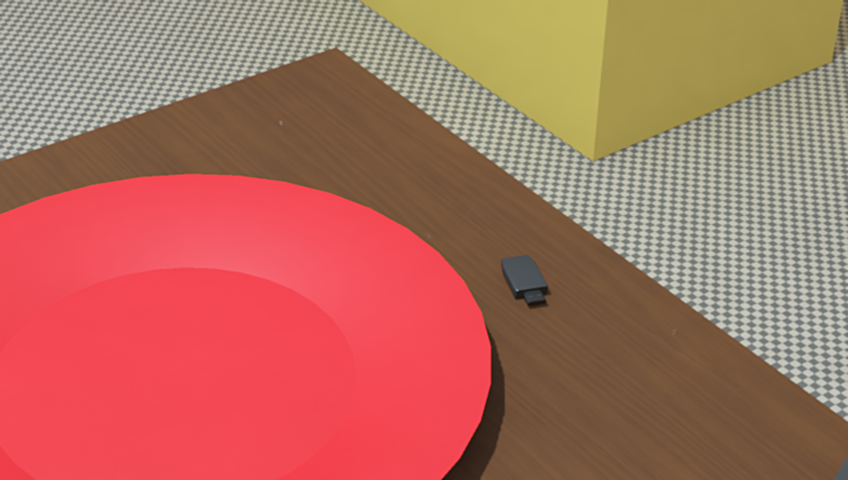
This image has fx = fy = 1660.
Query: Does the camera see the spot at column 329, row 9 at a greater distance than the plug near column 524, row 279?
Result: yes
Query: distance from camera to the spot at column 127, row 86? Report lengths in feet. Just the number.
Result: 8.5
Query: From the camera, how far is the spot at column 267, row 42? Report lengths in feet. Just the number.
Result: 8.8
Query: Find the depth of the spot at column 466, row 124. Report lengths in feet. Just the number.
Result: 8.2
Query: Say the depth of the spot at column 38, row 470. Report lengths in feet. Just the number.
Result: 2.0
